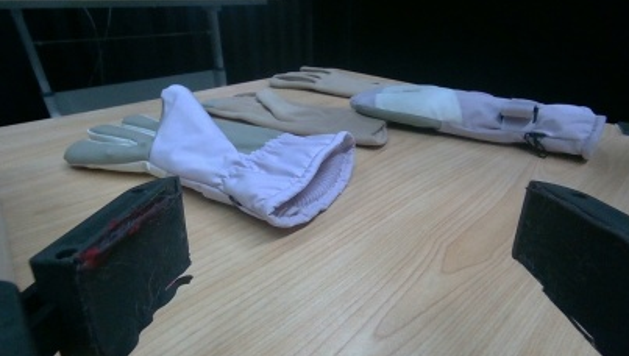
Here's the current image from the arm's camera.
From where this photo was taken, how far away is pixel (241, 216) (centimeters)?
23.5
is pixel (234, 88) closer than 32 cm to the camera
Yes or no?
no
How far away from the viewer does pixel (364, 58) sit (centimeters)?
119.8
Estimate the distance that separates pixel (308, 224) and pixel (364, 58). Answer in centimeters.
108.7
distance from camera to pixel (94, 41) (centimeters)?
146.7
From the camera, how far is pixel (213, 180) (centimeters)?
23.6
